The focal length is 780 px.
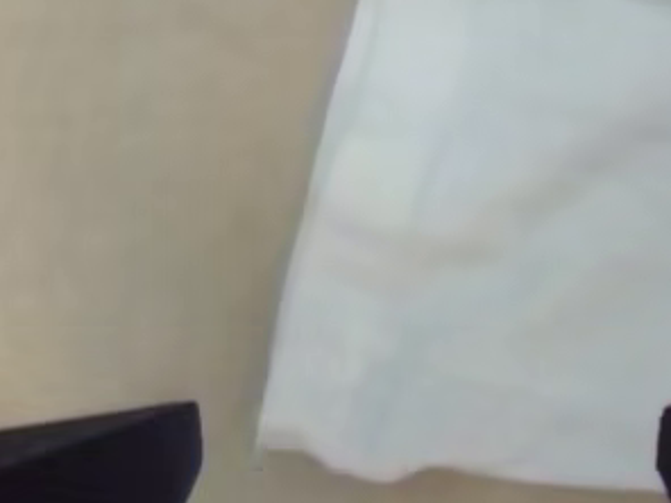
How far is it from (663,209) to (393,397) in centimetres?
7.7

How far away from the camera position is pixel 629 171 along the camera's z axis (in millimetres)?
171

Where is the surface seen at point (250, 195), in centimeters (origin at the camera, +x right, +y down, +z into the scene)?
(-1.9, -1.3, 17.8)

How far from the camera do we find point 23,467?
6.8 centimetres

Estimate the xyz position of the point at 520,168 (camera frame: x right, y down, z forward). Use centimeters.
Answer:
(4.2, -1.9, 17.3)

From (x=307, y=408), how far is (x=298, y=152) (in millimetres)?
59

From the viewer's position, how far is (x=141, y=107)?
0.587 ft

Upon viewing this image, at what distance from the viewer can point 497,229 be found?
0.571ft

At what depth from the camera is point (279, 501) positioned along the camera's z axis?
0.180 meters

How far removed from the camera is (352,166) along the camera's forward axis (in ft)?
0.577

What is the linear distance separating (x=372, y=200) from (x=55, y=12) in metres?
0.092

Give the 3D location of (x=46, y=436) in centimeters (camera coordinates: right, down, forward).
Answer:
(-3.1, 2.0, 7.8)

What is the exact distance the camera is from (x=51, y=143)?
7.12 inches

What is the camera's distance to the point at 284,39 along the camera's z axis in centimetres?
17.6

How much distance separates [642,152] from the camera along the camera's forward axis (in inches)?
6.72

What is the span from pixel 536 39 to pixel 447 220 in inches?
1.85

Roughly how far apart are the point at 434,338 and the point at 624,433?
0.052 metres

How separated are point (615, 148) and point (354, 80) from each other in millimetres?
62
